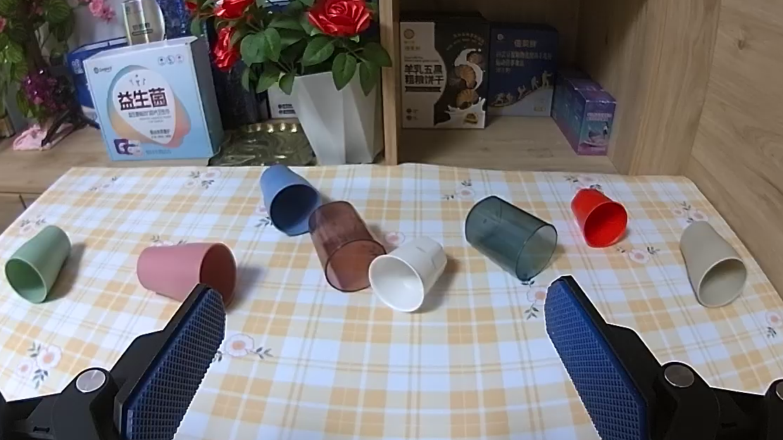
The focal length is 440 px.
If this photo were printed on thin paper, held up to a light and viewed from the back, on which side would the pink cup at pixel (167, 270) be: left or right?
right
Would pushing the pink cup at pixel (167, 270) to the right, as seen from the camera, move it toward the white cup at pixel (401, 277)?
yes
